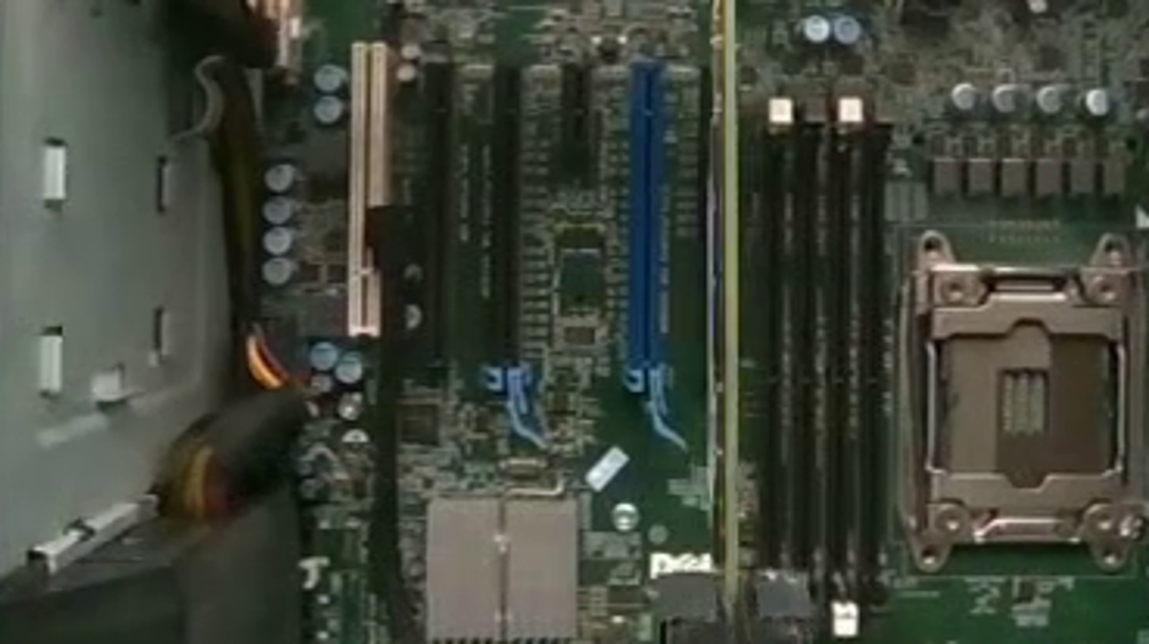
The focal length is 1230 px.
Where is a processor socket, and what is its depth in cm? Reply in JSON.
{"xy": [1022, 362], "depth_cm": 37.2}
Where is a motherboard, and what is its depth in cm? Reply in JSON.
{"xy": [817, 278], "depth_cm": 37.1}
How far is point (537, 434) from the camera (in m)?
0.37
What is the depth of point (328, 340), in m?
0.37
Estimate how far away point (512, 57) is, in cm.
37.2
